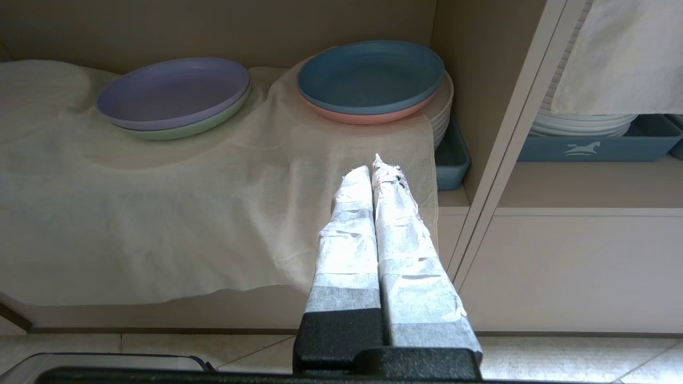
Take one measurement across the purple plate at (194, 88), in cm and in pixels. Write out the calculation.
Actual size: about 18.6 cm
Endpoints: (100, 110), (249, 76)
Apparent size = sqrt((249 - 100)^2 + (110 - 76)^2) = 153 px
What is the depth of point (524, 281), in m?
0.521
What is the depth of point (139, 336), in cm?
72.5
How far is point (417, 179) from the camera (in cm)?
40.3
